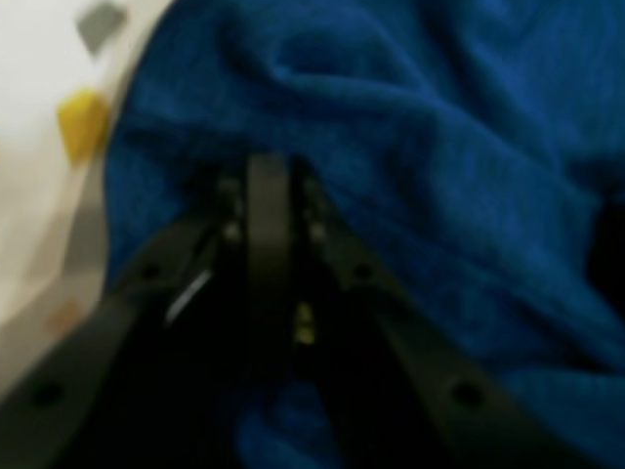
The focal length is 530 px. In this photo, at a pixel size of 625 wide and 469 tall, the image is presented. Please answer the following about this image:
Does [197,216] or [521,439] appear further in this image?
[197,216]

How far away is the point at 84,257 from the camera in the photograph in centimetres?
10.6

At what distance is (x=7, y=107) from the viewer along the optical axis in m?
0.10

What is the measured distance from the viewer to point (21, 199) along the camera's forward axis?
0.337ft

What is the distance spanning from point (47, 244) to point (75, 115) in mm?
28

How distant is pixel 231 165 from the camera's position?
0.11 meters

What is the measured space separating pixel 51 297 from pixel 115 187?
26 millimetres

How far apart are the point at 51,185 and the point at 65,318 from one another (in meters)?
0.03

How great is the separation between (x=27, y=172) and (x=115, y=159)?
18 millimetres

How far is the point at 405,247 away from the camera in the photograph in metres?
0.13

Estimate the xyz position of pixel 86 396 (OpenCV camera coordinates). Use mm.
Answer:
(-27, 19, 62)

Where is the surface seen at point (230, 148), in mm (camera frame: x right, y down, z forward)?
(-18, -19, 113)

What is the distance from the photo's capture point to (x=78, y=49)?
10.6cm

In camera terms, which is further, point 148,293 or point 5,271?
point 5,271

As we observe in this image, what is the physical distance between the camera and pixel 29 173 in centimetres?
10.3

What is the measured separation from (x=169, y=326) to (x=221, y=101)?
0.05 meters

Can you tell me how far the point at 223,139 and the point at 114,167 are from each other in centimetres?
2.4

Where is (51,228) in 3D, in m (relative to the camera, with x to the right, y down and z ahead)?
(-0.054, -0.001, 0.105)

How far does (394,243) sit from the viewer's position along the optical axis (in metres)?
0.13

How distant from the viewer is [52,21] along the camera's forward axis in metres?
0.10
